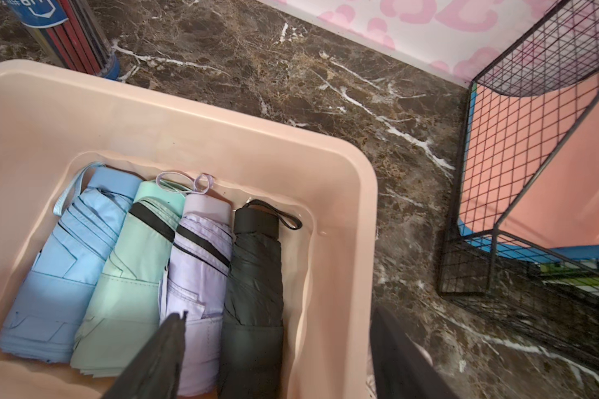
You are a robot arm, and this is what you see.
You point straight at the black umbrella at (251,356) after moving 0.02 m to the left and 0.14 m down.
